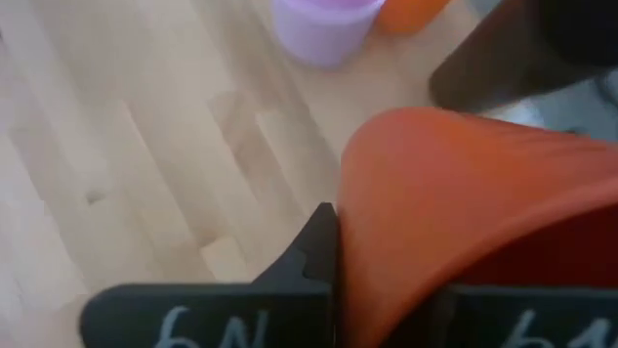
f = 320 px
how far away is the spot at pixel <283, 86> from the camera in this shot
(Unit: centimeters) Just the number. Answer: 43.0
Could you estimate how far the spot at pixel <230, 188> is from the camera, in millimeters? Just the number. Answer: 410
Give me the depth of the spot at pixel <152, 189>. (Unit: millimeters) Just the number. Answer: 399
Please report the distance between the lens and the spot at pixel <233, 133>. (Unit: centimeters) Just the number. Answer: 41.7
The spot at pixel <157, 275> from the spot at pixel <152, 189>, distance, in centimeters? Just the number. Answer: 10.7
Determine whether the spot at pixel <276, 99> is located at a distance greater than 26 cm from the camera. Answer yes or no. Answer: Yes.
